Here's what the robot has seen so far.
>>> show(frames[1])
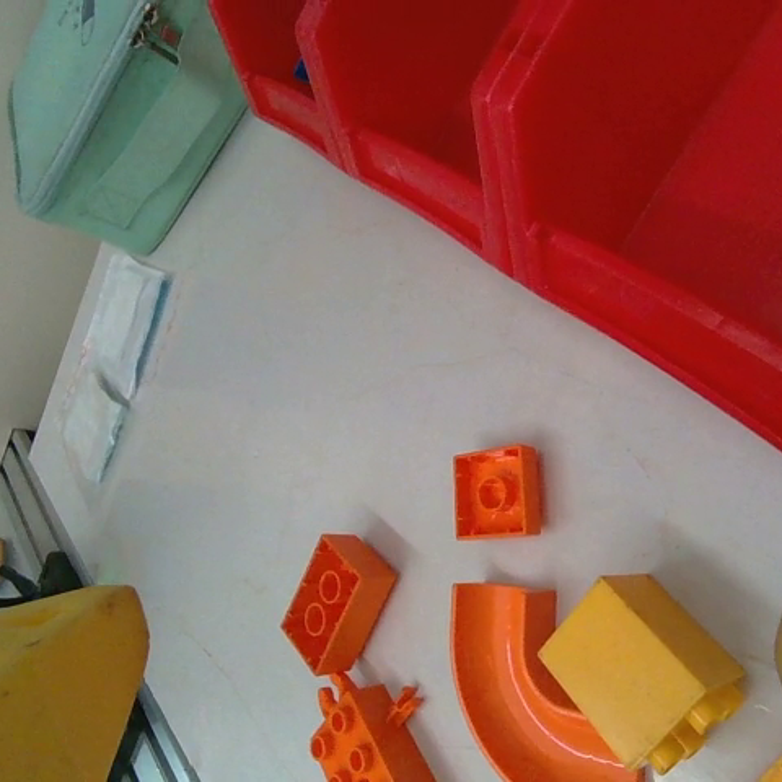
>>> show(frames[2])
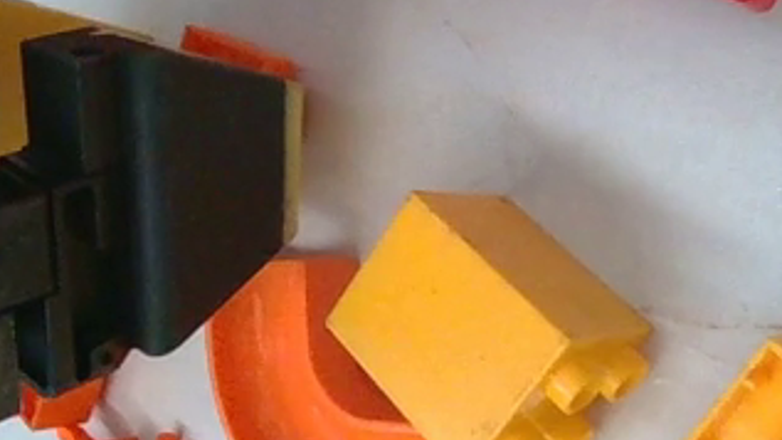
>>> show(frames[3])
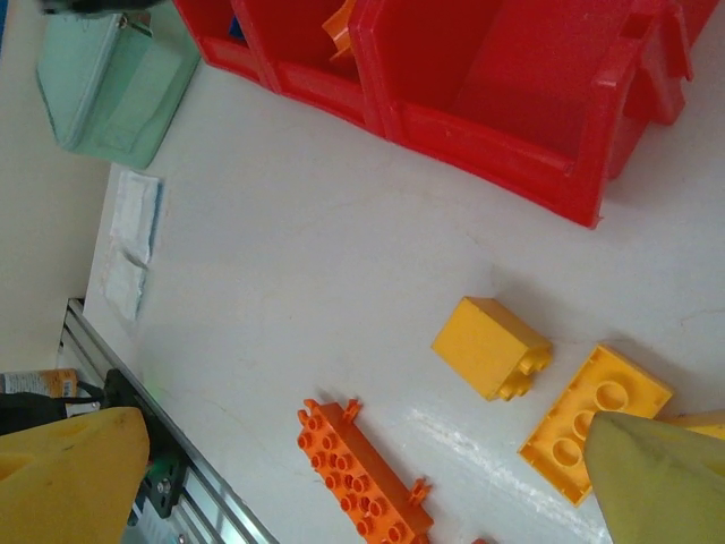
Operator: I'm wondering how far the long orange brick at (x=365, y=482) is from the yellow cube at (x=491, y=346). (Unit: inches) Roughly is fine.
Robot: 5
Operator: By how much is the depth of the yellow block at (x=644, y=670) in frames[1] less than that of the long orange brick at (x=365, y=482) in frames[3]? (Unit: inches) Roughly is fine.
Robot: 3
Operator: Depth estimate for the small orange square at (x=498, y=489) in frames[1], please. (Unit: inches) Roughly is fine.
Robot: 9
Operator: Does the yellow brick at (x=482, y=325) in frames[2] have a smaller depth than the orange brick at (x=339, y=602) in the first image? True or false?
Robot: true
